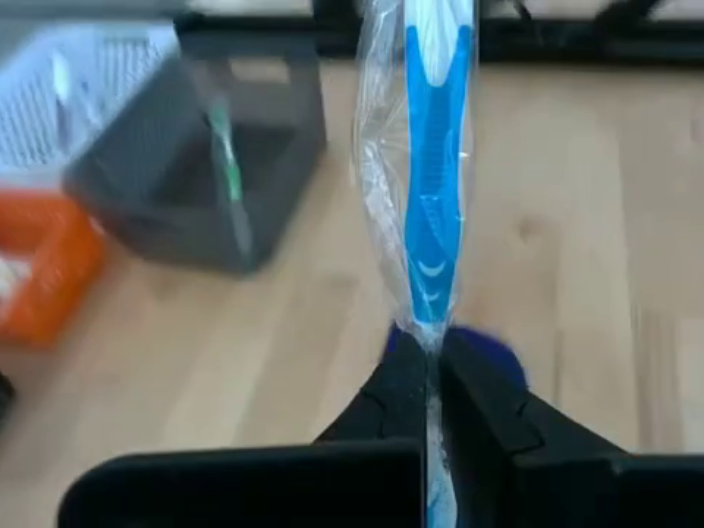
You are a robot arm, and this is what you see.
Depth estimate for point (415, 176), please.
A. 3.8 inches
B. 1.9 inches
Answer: A. 3.8 inches
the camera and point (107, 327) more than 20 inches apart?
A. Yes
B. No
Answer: B. No
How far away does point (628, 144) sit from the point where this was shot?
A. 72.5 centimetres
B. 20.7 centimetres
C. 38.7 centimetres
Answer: C. 38.7 centimetres
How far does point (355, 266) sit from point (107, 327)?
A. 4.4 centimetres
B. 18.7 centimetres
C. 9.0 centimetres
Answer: B. 18.7 centimetres
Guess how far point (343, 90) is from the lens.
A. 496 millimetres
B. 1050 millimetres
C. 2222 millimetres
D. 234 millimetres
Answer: A. 496 millimetres
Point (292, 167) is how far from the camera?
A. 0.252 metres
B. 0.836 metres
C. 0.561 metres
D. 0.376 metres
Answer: D. 0.376 metres
